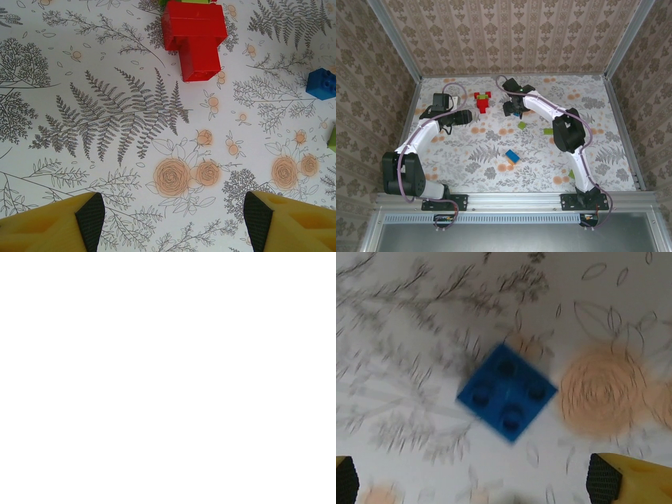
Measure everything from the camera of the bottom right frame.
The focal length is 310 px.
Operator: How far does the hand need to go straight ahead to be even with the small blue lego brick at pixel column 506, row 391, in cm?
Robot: 4.0cm
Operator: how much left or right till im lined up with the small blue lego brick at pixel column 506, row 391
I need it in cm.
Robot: 1.4cm to the right
